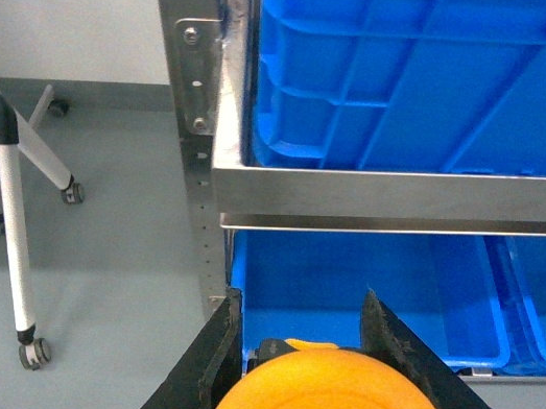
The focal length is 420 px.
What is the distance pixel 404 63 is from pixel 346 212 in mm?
147

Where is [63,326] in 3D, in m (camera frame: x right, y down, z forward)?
(-0.491, 0.285, 0.965)

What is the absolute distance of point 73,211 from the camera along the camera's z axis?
3.768 ft

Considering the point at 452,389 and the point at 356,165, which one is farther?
the point at 356,165

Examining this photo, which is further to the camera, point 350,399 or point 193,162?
point 193,162

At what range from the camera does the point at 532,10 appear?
7.91 inches

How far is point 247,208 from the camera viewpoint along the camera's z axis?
0.341m

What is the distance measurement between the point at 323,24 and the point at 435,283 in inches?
28.53

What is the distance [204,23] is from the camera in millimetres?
347

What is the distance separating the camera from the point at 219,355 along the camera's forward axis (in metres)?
0.073

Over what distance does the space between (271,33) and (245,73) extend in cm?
12.2

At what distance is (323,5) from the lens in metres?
0.201

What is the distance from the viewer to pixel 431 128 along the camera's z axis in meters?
0.277

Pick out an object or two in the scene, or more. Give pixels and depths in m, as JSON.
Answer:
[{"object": "yellow button", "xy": [324, 408], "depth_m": 0.062}]

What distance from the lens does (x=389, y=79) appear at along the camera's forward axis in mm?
240

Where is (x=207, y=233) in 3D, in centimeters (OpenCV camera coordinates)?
(-10.0, 4.4, 64.1)

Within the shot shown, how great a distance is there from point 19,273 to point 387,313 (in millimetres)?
934

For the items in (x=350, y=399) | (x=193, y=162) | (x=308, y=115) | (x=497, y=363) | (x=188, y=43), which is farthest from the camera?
(x=497, y=363)
